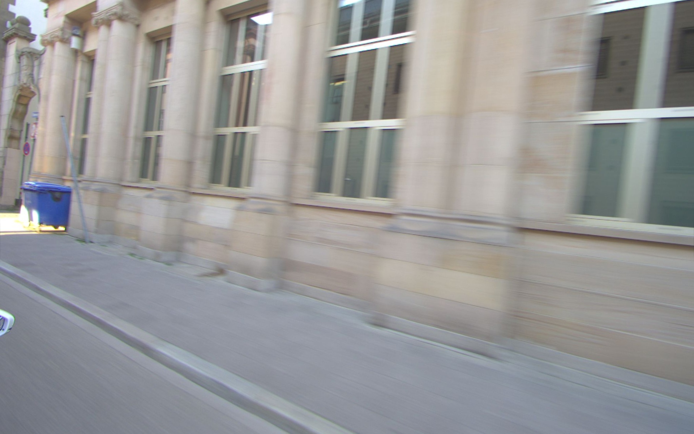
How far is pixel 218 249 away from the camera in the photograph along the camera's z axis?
7.16 m

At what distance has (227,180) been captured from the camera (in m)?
7.73

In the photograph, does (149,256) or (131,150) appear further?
(131,150)

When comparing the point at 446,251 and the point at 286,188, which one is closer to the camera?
the point at 446,251

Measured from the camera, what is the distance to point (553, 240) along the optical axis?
13.7 feet

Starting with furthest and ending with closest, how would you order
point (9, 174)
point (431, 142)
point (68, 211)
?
point (9, 174) > point (68, 211) > point (431, 142)

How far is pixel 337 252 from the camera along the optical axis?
5634 millimetres

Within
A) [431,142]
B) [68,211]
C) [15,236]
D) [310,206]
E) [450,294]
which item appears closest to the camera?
[450,294]

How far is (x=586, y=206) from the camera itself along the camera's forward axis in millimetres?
4318

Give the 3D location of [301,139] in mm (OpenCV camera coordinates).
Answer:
(-849, -1511, 6405)

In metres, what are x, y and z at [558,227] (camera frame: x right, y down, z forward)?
(2.42, 0.00, 4.11)

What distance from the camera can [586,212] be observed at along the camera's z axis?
14.2ft

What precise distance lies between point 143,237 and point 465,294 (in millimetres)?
6994

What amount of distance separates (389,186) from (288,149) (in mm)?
1962

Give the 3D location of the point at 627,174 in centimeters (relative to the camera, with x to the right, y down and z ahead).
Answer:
(322, -58, 412)

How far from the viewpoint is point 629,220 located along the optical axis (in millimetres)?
4130

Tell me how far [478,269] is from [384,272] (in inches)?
47.2

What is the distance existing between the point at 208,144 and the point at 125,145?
3.31 meters

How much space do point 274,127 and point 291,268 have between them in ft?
7.74

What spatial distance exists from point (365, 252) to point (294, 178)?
2036mm

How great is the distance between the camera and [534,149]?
440cm

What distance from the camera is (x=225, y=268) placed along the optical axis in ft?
22.9
